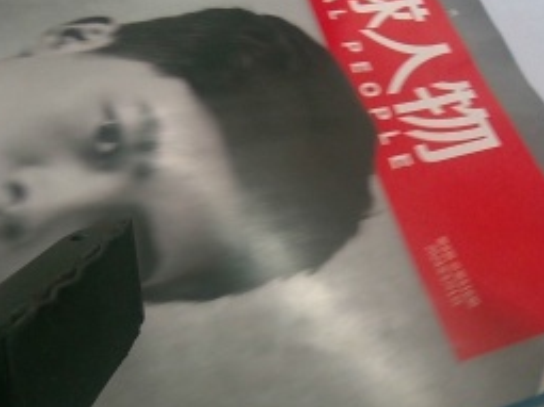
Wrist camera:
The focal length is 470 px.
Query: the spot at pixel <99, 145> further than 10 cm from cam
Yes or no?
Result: Yes.
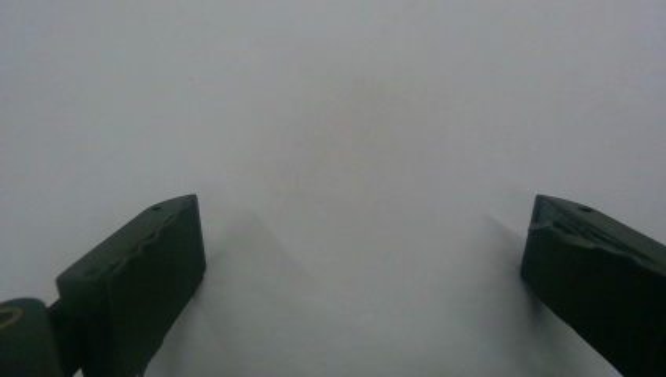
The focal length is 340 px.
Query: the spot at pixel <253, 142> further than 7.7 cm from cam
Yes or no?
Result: Yes.
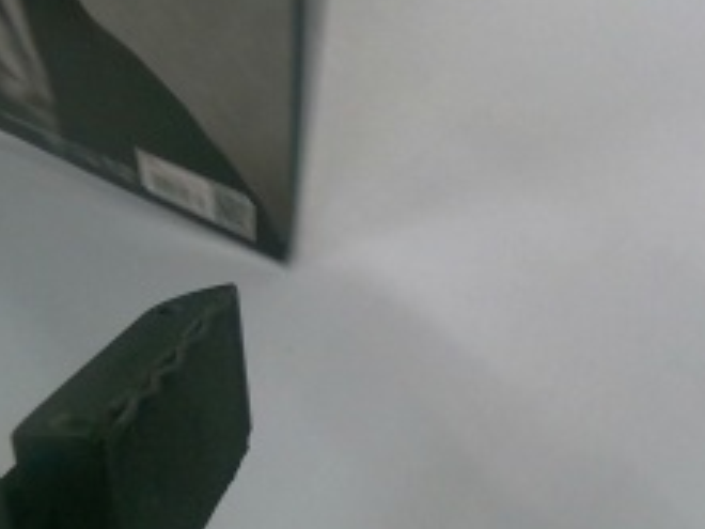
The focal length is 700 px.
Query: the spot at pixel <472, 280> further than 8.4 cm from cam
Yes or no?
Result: Yes.
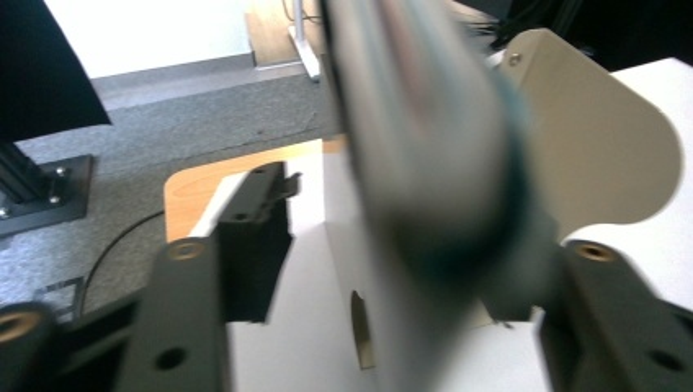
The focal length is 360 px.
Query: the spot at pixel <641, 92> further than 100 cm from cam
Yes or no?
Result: No.
